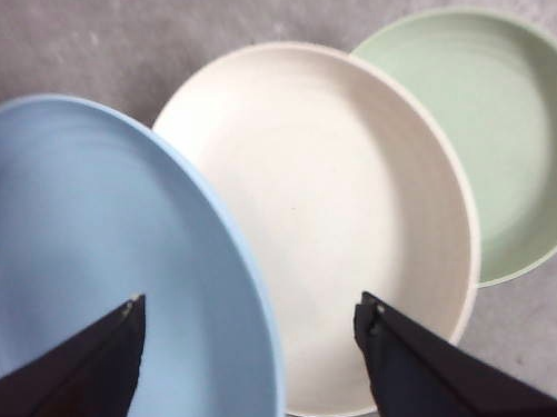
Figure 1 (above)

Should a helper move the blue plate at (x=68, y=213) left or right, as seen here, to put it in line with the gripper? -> right
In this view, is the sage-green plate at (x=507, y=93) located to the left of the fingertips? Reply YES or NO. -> NO
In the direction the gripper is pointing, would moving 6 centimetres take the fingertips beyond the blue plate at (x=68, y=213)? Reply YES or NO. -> NO
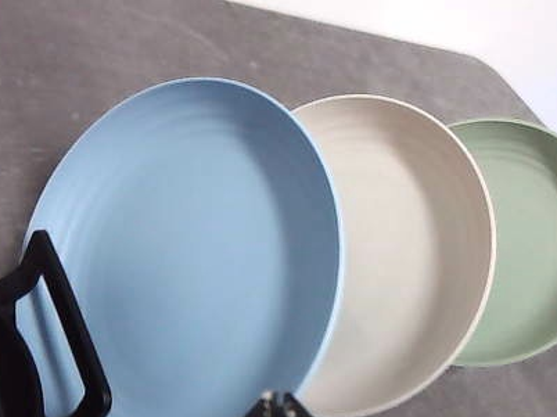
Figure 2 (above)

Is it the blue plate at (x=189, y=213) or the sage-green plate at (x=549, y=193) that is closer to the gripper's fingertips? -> the blue plate
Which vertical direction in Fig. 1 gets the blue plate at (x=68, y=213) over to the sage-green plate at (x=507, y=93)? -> up
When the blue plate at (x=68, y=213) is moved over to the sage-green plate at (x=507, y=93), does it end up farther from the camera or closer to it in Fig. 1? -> farther
